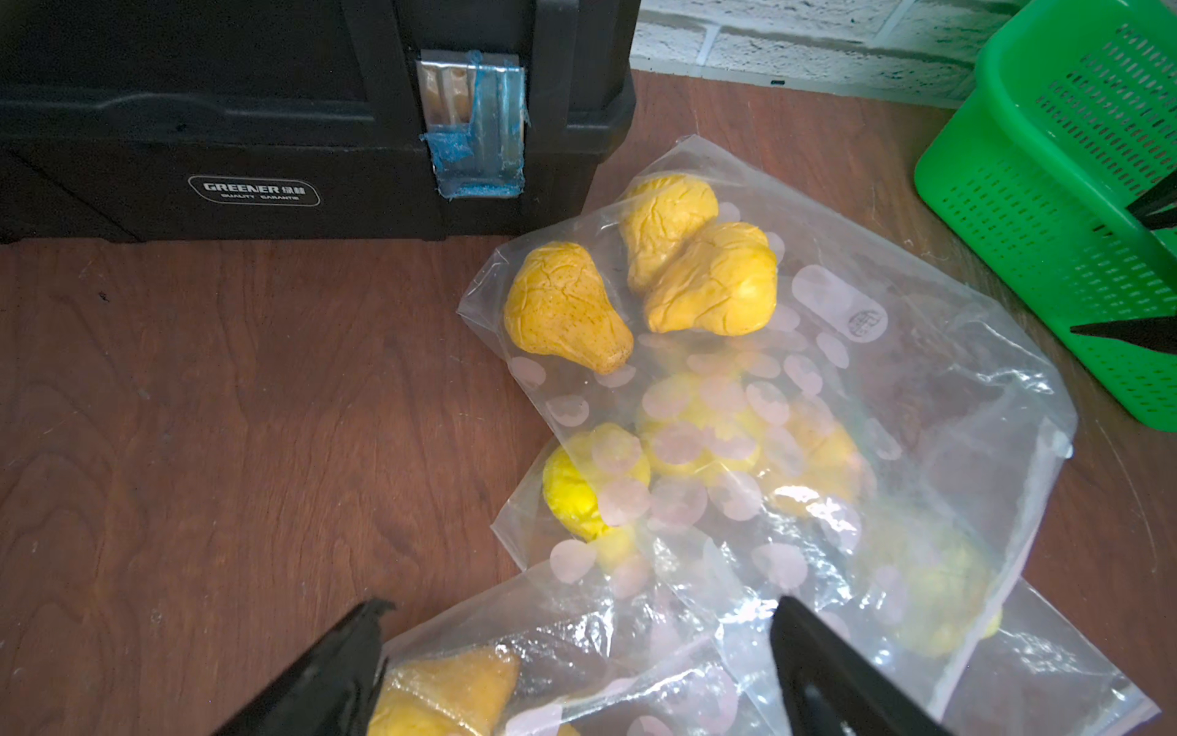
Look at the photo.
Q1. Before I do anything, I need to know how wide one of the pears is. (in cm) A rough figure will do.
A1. 6 cm

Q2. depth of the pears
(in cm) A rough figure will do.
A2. 24 cm

